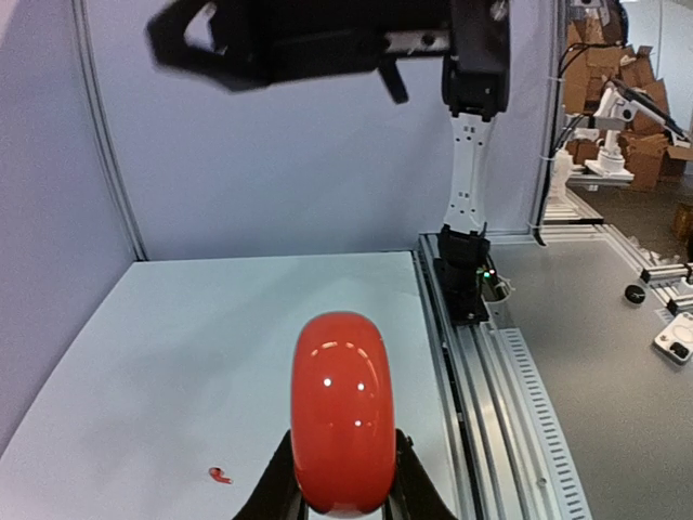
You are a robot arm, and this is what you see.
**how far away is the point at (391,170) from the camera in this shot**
78.1 cm

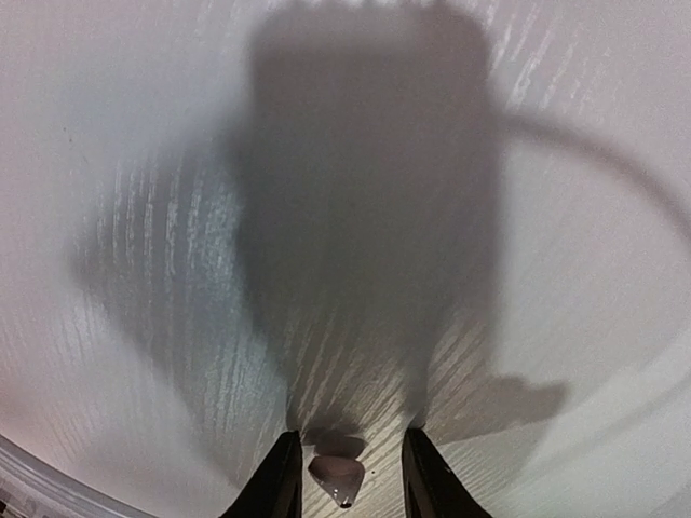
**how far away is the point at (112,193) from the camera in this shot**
6.1 cm

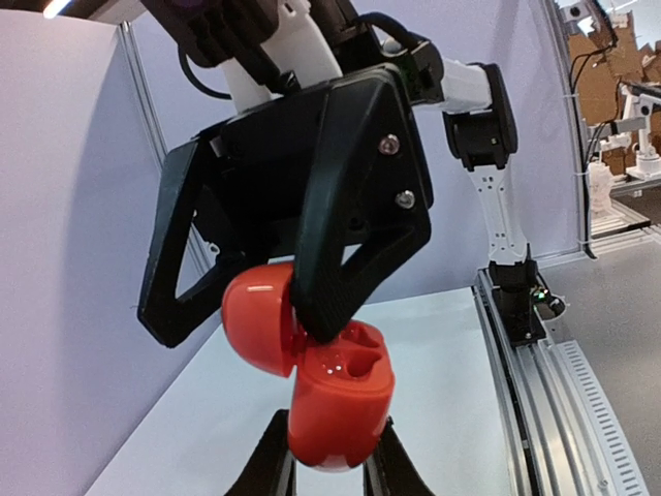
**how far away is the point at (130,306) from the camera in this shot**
70.2 cm

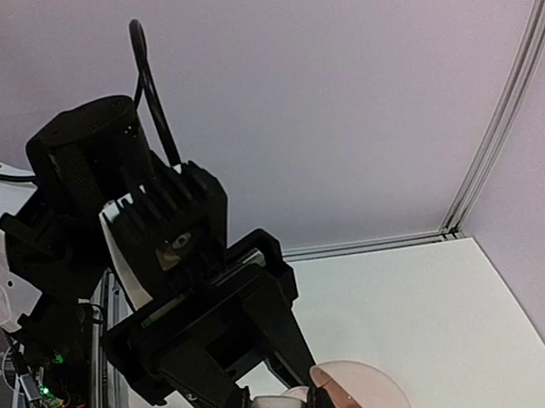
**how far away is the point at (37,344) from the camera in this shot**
33.0 cm

